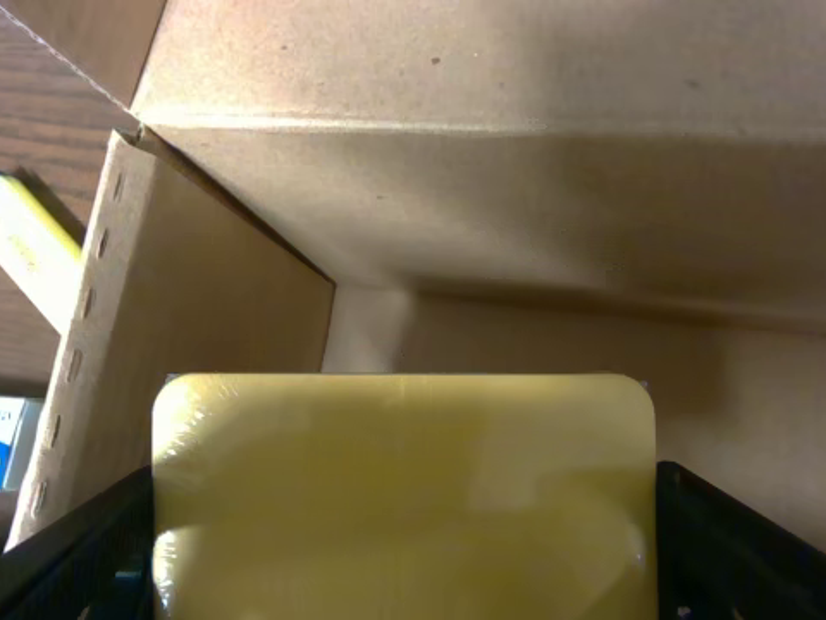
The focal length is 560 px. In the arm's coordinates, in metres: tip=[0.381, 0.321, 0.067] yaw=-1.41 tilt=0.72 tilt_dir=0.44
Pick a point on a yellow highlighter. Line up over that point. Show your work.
Yellow highlighter: pixel (28, 241)
Spot straight below the gripper: (398, 512)
Offset right in the image ≈ -0.154 m
Offset up in the image ≈ 0.085 m
Image right, in the arm's axes = (cos(yaw), sin(yaw)) = (cos(-1.41), sin(-1.41)) = (0.160, -0.987)
Image up, in the arm's axes = (-sin(yaw), cos(yaw)) = (0.987, 0.160)
Move = offset right × image right + offset up × image up = -0.154 × (0.160, -0.987) + 0.085 × (0.987, 0.160) = (0.059, 0.166) m
Target = tip + move = (0.381, 0.321) + (0.059, 0.166) = (0.440, 0.487) m
Distance to move = √(0.059² + 0.166²) = 0.176 m
Lined up already (within 0.02 m)? 0.176 ≥ 0.02, so no
